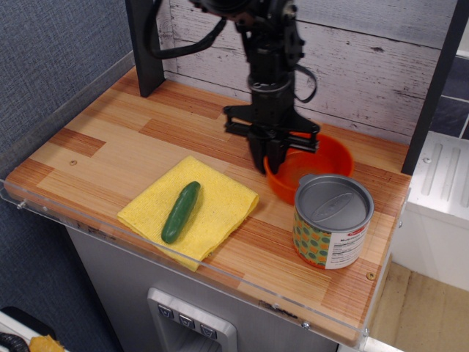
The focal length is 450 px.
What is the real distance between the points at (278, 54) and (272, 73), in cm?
1.9
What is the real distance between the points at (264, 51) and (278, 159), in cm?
11.9
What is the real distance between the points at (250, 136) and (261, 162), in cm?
4.1
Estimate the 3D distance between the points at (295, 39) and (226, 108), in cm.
10.8
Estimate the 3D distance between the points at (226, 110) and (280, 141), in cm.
6.6
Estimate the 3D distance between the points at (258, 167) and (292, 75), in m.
0.11
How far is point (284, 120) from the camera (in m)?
0.44
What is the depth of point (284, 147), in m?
0.45
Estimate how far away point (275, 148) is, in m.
0.45
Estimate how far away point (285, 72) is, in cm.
41.2
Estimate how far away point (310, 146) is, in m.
0.44
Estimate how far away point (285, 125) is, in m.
0.44
